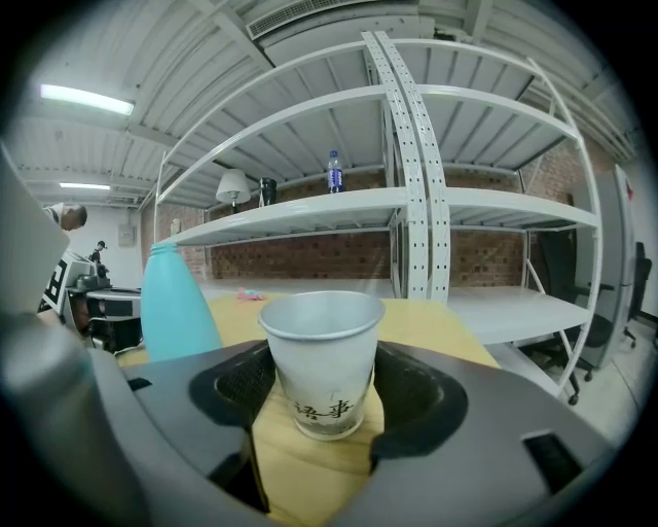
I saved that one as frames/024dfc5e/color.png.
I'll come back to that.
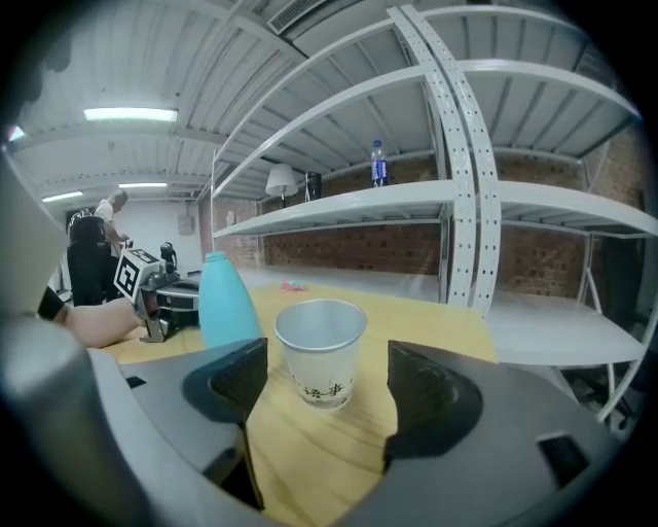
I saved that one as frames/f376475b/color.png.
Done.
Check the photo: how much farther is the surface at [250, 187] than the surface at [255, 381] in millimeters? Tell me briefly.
Close to 1256 millimeters.
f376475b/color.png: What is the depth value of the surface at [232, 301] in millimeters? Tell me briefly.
Roughly 167 millimeters.
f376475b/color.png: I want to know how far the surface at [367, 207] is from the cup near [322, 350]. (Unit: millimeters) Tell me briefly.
Roughly 448 millimeters.
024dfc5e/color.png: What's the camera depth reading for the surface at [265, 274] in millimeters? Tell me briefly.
Looks like 1374 millimeters.
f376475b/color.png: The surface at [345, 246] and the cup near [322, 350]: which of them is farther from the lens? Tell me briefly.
The surface at [345, 246], I'd say.
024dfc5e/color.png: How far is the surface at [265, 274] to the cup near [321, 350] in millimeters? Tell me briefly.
My estimate is 1425 millimeters.
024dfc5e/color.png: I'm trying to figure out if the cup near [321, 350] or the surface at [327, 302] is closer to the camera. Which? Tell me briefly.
The cup near [321, 350], by the look of it.
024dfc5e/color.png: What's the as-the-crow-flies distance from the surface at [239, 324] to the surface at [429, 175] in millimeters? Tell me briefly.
approx 589 millimeters
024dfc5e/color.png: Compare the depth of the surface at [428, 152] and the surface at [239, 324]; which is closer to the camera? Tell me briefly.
The nearer one is the surface at [239, 324].
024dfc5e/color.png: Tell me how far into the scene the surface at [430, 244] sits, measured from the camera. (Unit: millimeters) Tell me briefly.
The surface at [430, 244] sits about 390 millimeters away.
